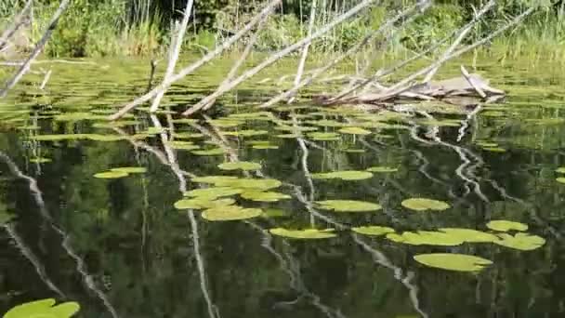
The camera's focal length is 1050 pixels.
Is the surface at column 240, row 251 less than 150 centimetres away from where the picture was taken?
No
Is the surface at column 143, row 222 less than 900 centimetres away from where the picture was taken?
Yes
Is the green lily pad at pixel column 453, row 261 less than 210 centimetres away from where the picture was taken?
No
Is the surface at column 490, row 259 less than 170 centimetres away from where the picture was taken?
No
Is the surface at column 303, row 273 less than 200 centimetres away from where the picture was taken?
No
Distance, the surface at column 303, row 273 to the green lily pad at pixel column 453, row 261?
49.1 centimetres
